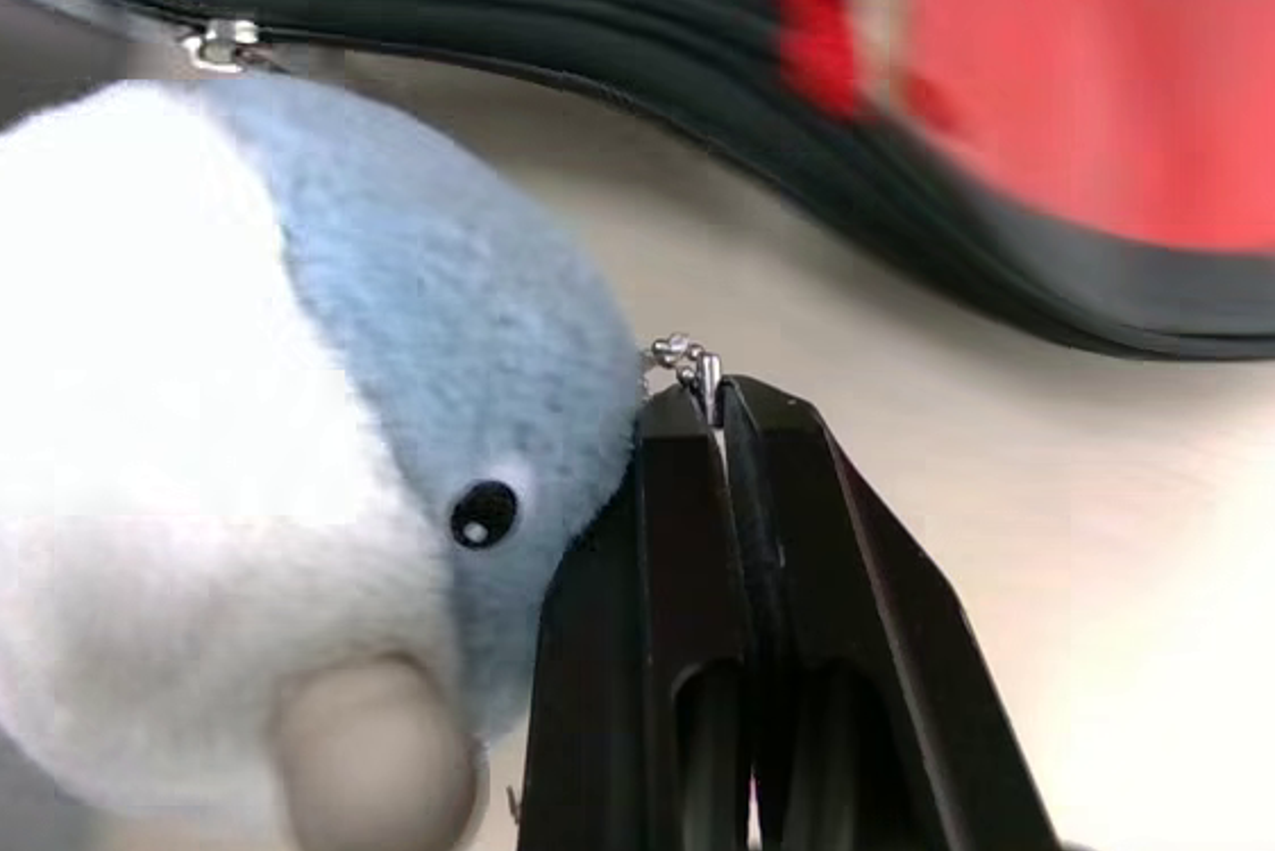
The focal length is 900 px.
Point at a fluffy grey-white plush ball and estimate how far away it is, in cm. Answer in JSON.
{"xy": [252, 448], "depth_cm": 6.8}
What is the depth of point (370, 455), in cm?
6.9
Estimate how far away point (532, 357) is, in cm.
7.5
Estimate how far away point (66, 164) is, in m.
0.07
